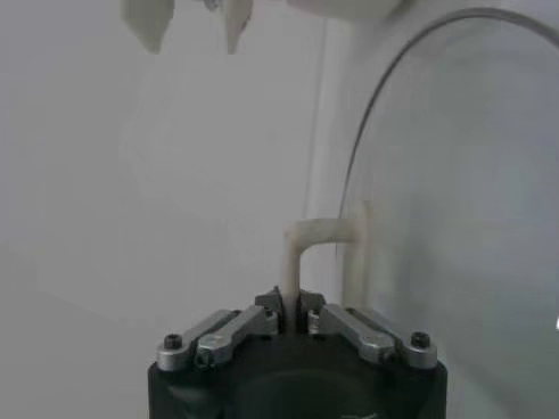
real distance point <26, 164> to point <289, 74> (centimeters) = 39.6
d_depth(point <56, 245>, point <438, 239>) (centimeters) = 29.4
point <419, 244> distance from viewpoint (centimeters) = 24.7
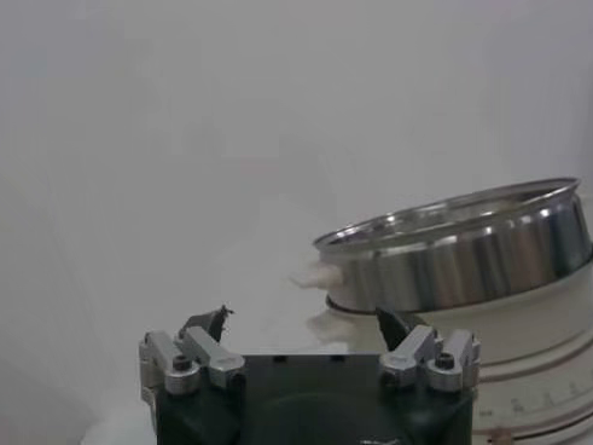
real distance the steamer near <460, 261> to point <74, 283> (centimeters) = 60.4
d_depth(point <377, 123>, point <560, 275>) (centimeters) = 47.4
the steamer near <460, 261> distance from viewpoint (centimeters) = 32.1
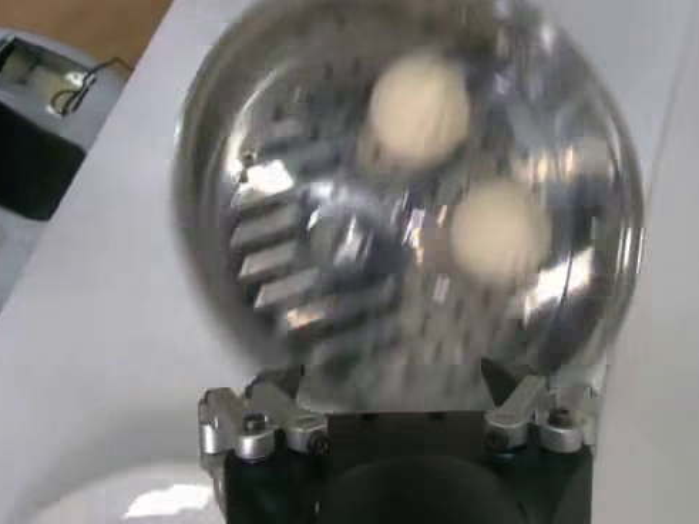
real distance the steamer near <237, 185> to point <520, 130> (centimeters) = 21.9
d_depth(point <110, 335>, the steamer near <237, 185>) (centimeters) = 11.0
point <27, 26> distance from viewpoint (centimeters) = 117.2
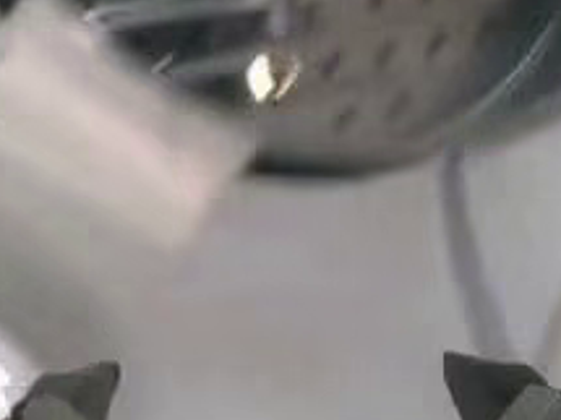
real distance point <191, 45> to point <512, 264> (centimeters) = 28.7
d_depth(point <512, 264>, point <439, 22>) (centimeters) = 17.6
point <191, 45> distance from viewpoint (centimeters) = 32.9
